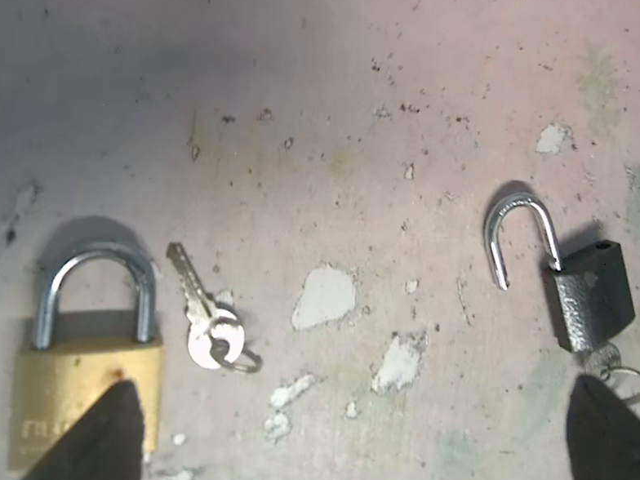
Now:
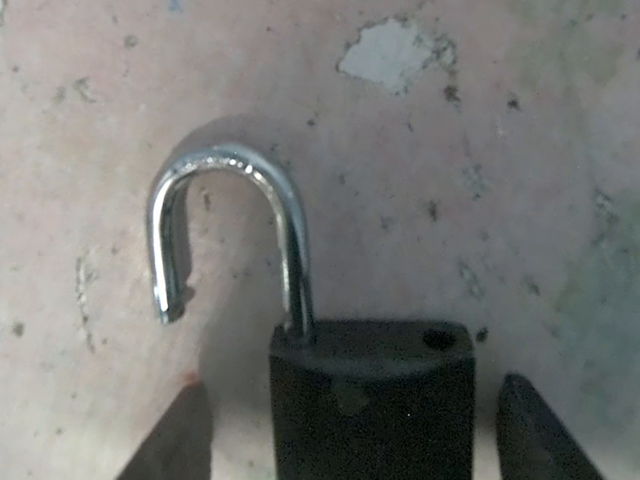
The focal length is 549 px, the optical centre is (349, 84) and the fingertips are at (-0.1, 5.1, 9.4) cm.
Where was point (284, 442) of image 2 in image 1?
[571, 312]
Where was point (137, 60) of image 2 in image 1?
[467, 175]
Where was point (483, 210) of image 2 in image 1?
[594, 190]
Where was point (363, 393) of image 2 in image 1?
[594, 274]
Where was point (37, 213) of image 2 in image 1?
[437, 263]
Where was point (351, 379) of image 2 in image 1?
[588, 270]
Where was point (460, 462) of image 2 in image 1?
[628, 290]
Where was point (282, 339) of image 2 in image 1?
[555, 271]
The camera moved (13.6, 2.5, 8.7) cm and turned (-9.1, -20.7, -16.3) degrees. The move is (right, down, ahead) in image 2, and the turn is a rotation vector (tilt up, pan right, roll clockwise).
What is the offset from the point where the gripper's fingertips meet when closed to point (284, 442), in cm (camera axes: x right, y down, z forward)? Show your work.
In image 1: (571, 312)
Lens distortion: small
Without the rotation = (571, 312) rotated by (9.1, 20.7, 16.3) degrees = (744, 343)
Disparity in x = 744 - 284 = 460 px
Pixels from centre = 744 - 349 = 395 px
Depth = (focal length × move right - pixels from centre × move ahead) / disparity = (549 × 13.6 - 395 × 8.7) / 460 = (7466.4 - 3436.5) / 460 = 4029.9 / 460 = 8.8 cm
Right of the camera ≈ -1.0 cm
Down from the camera ≈ 5.3 cm
From the fingertips = (right, down, depth) - fingertips = (-1.0, 5.3, 8.8) - (-0.1, 5.1, 9.4) = (-0.9, 0.2, -0.6) cm
Between the fingers? yes
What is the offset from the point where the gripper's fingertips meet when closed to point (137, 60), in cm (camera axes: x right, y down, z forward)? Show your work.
In image 1: (467, 175)
Lens distortion: small
Without the rotation = (467, 175) rotated by (9.1, 20.7, 16.3) degrees = (672, 158)
Disparity in x = 672 - 137 = 535 px
Pixels from centre = 672 - 349 = 323 px
Depth = (focal length × move right - pixels from centre × move ahead) / disparity = (549 × 13.6 - 323 × 8.7) / 535 = (7466.4 - 2810.1) / 535 = 4656.3 / 535 = 8.7 cm
Right of the camera = (x - centre x) × depth / focal length = (137 - 349) × 8.7 / 549 = -3.4 cm
Down from the camera = (y - centre y) × depth / focal length = (60 - 84) × 8.7 / 549 = -0.4 cm
From the fingertips = (right, down, depth) - fingertips = (-3.4, -0.4, 8.7) - (-0.1, 5.1, 9.4) = (-3.3, -5.5, -0.7) cm
Between the fingers? no
